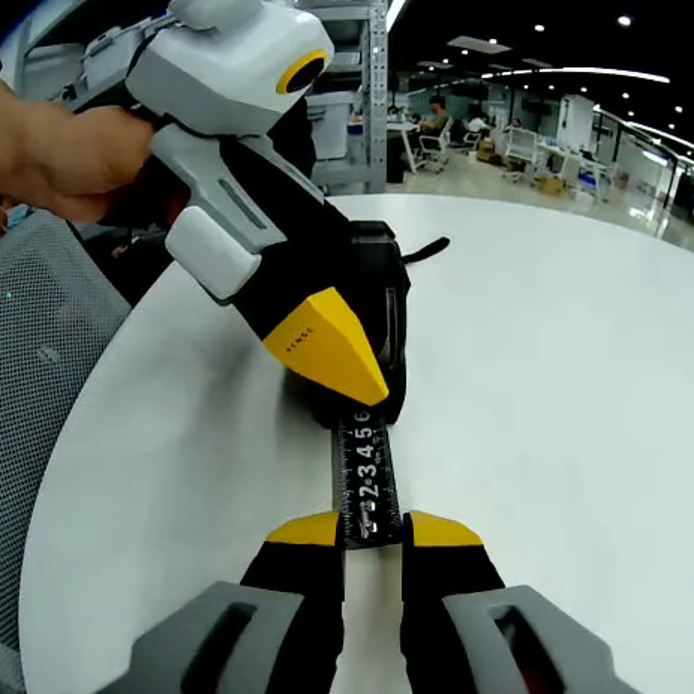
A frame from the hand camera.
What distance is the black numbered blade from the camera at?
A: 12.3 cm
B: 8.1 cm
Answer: A
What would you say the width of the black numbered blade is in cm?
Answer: 2.3 cm.
